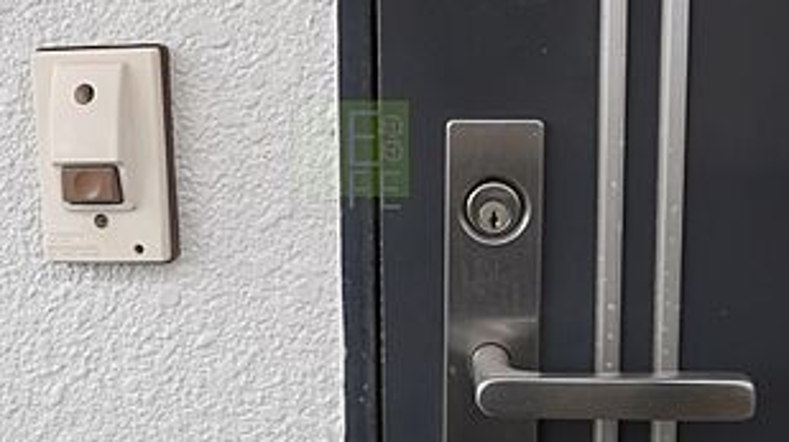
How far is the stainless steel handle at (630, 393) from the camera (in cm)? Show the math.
Opposite edges: (471, 379), (753, 416)
Actual size: about 14.3 cm
Apparent size = sqrt((753 - 471)^2 + (416 - 379)^2) = 284 px
Focal length: about 780 px
Depth = focal length * actual size / apparent size = 780 * 14.3 / 284 = 39.3 cm
